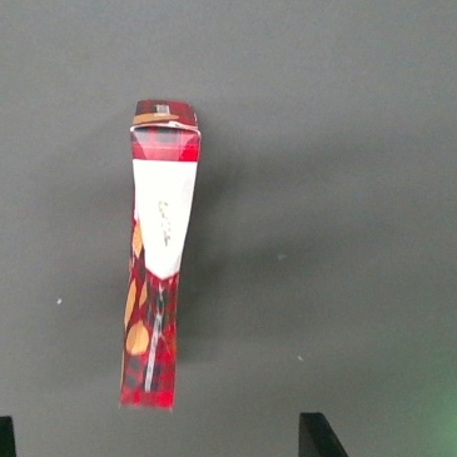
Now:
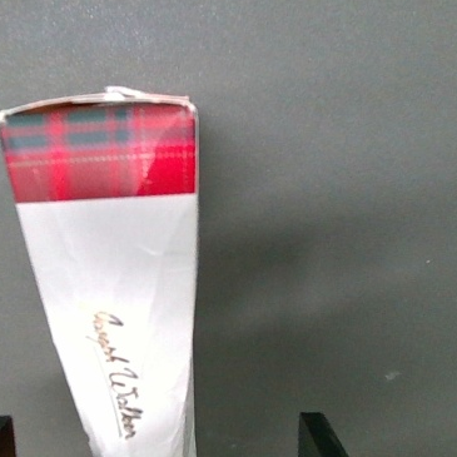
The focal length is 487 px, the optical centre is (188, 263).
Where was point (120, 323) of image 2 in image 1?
[167, 204]
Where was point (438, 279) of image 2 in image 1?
[311, 208]
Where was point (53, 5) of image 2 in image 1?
[126, 46]
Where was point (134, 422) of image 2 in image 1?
[168, 240]
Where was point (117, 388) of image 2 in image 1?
[163, 227]
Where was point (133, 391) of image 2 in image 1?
[168, 229]
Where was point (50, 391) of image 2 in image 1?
[99, 251]
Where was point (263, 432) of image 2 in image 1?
[213, 283]
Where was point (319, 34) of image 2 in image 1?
[261, 77]
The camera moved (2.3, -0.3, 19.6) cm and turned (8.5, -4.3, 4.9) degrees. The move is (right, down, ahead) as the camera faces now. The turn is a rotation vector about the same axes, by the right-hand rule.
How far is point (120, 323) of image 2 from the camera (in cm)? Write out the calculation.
Match in image 1: (167, 204)
Lens distortion: small
With the camera's turn undone = (167, 204) rotated by (-8.5, 4.3, -4.9) degrees = (202, 277)
Shift in x = 202 - 120 = 82 px
Pixels from centre = 202 - 188 = 14 px
Depth = (focal length * move right - pixels from centre * move ahead) / shift = (487 * 2.3 - 14 * 19.6) / 82 = (1120.1 - 274.4) / 82 = 845.7 / 82 = 10.3 cm
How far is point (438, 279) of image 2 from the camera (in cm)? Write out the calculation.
Match in image 1: (311, 208)
Lens distortion: small
With the camera's turn undone = (311, 208) rotated by (-8.5, 4.3, -4.9) degrees = (347, 268)
Shift in x = 347 - 438 = -91 px
Pixels from centre = 347 - 188 = 159 px
Depth = (focal length * move right - pixels from centre * move ahead) / shift = (487 * 2.3 - 159 * 19.6) / (-91) = (1120.1 - 3116.4) / (-91) = -1996.3 / (-91) = 21.9 cm
